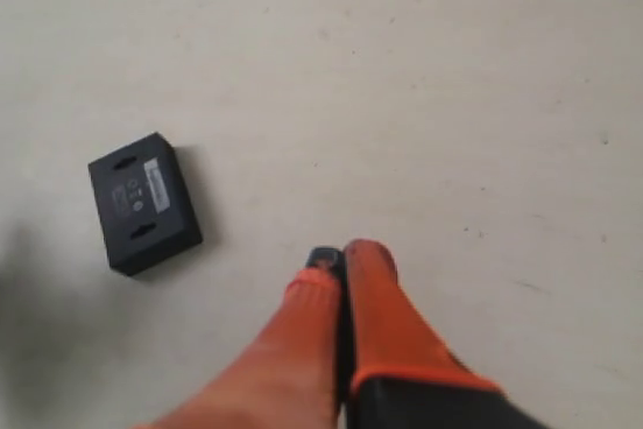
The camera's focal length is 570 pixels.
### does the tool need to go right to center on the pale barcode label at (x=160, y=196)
no

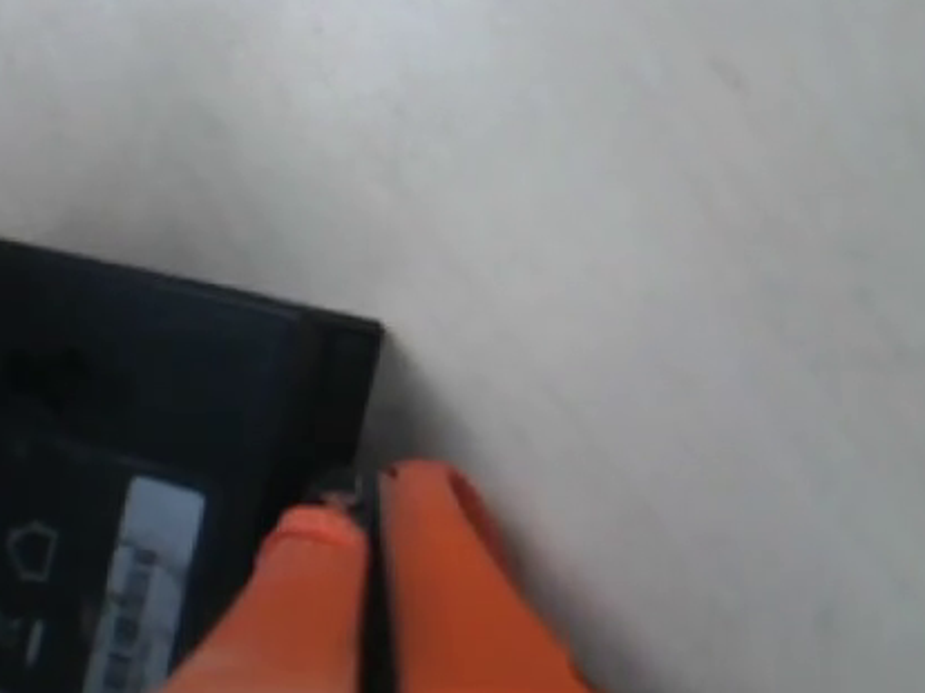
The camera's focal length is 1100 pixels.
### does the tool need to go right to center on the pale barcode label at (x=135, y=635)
no

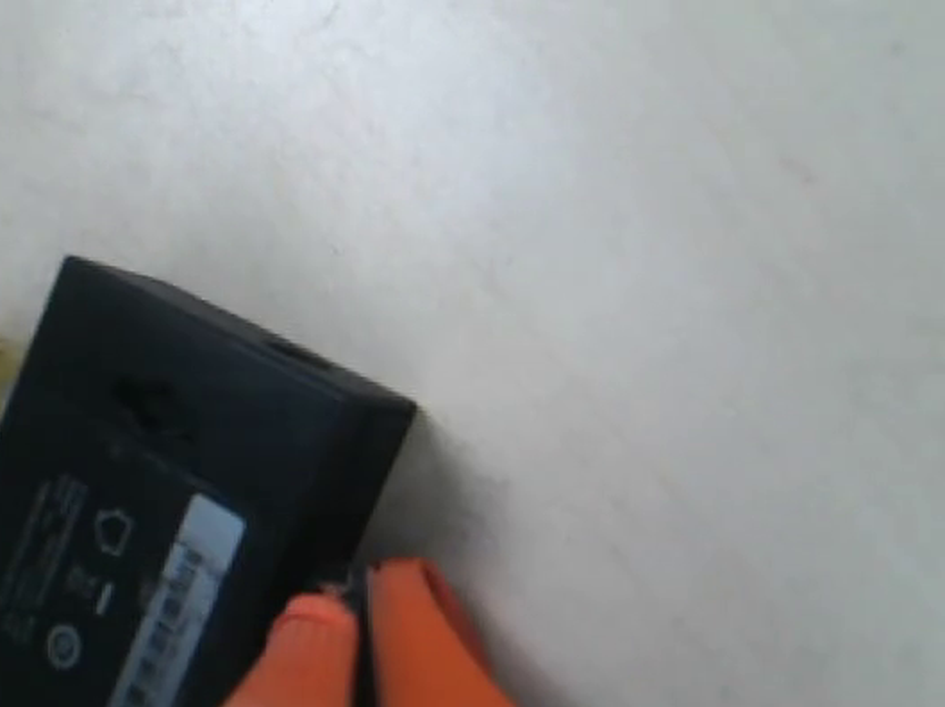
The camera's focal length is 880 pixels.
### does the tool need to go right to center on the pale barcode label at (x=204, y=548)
no

